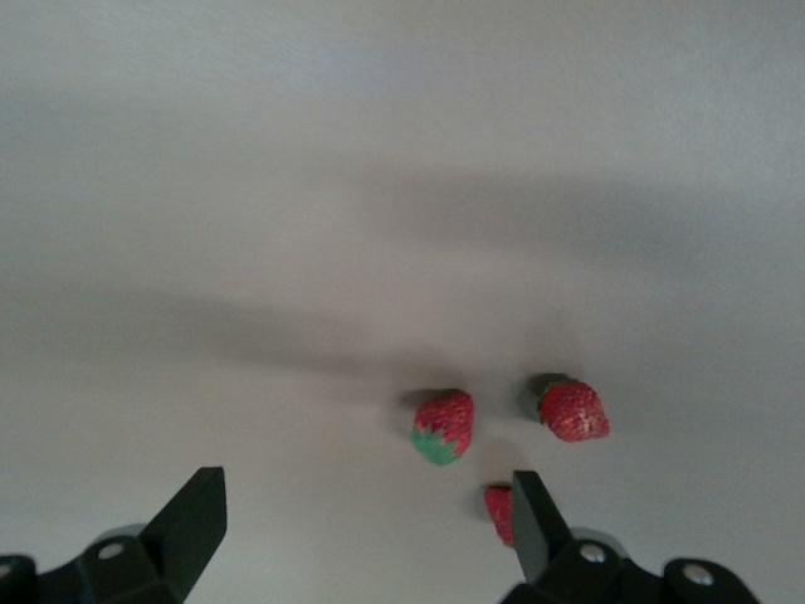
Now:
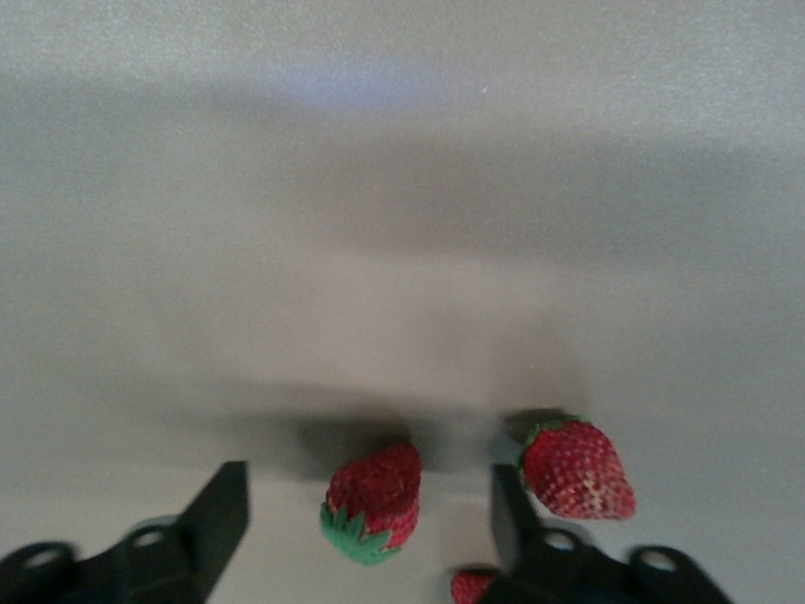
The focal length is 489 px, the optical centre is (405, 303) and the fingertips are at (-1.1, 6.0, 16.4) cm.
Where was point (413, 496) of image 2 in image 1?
[470, 424]
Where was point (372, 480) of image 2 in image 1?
[446, 413]
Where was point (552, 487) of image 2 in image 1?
[559, 418]
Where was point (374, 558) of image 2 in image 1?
[447, 458]
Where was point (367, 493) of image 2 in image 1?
[443, 420]
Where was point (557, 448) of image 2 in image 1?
[563, 395]
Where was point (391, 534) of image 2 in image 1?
[458, 444]
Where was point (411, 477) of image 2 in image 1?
[470, 413]
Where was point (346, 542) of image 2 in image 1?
[430, 447]
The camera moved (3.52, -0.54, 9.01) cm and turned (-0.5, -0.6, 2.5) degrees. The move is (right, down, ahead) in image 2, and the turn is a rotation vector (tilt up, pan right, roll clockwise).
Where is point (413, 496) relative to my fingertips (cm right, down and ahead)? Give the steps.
Match in image 1: (470, 424)
Lens distortion: small
With the camera's turn undone = (470, 424) rotated by (0.5, 0.6, -2.5) degrees = (480, 417)
Shift in y = 417 - 496 = -79 px
Pixels from centre = 417 - 303 = 114 px
Depth = (focal length * move down - pixels from centre * move ahead) / shift = (489 * (-0.54) - 114 * 9.01) / (-79) = (-264.06 - 1027.14) / (-79) = -1291.2 / (-79) = 16.3 cm
Right of the camera = (x - centre x) * depth / focal length = (413 - 405) * 16.3 / 489 = 0.3 cm
Down from the camera = (y - centre y) * depth / focal length = (496 - 303) * 16.3 / 489 = 6.4 cm
From the fingertips = (right, down, depth) - fingertips = (0.3, 6.4, 16.3) - (-1.1, 6.0, 16.4) = (1.4, 0.4, -0.1) cm
Between the fingers? yes
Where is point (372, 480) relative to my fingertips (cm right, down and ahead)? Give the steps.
Match in image 1: (446, 413)
Lens distortion: small
With the camera's turn undone = (446, 413) rotated by (0.5, 0.6, -2.5) degrees = (456, 407)
Shift in x = 456 - 372 = 84 px
Pixels from centre = 456 - 405 = 51 px
Depth = (focal length * move right - pixels from centre * move ahead) / shift = (489 * 3.52 - 51 * 9.01) / 84 = (1721.28 - 459.51) / 84 = 1261.77 / 84 = 15.0 cm
Right of the camera = (x - centre x) * depth / focal length = (372 - 405) * 15.0 / 489 = -1.0 cm
Down from the camera = (y - centre y) * depth / focal length = (480 - 303) * 15.0 / 489 = 5.4 cm
From the fingertips = (right, down, depth) - fingertips = (-1.0, 5.4, 15.0) - (-1.1, 6.0, 16.4) = (0.1, -0.6, -1.4) cm
Between the fingers? yes
